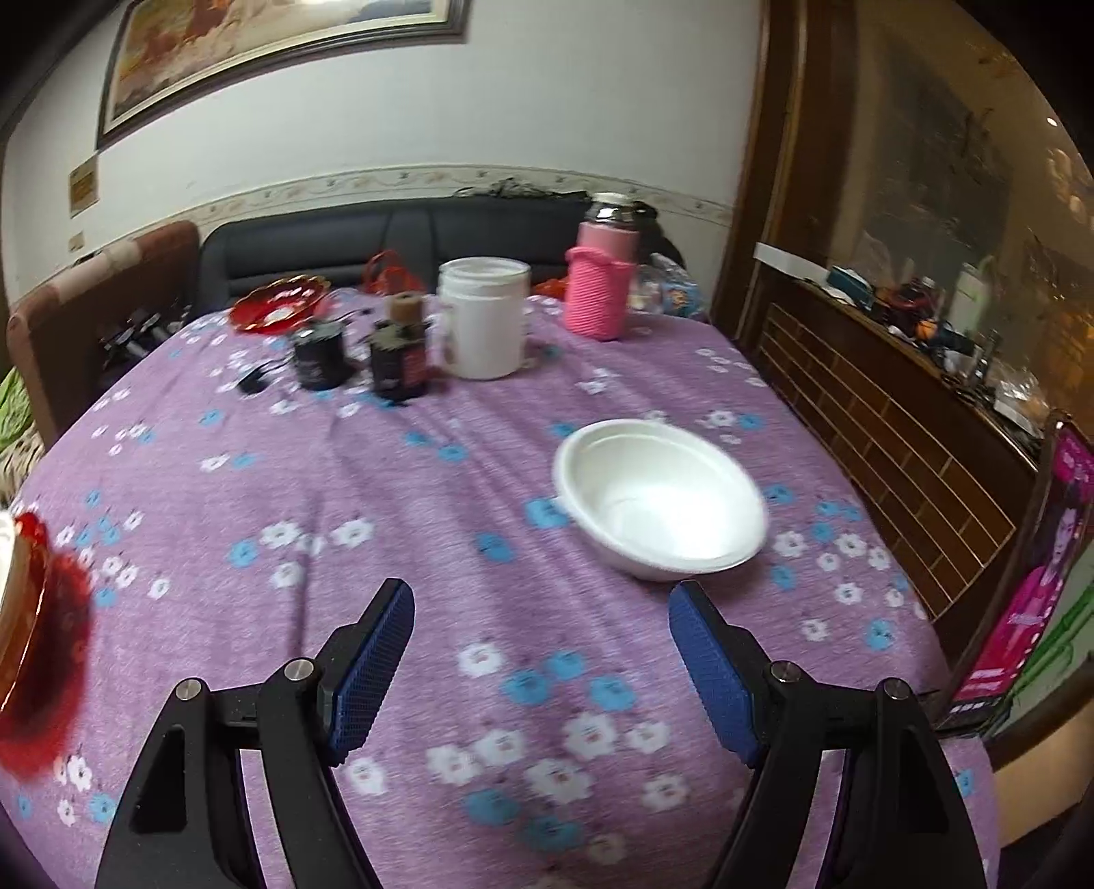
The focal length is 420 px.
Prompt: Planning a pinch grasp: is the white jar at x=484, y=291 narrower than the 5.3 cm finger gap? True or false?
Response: False.

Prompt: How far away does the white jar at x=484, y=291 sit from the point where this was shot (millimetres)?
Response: Around 344 mm.

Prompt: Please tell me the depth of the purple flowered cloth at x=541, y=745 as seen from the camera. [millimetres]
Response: That's 160 mm.

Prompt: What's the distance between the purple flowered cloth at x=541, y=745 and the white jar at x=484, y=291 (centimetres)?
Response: 34.0 cm or so.

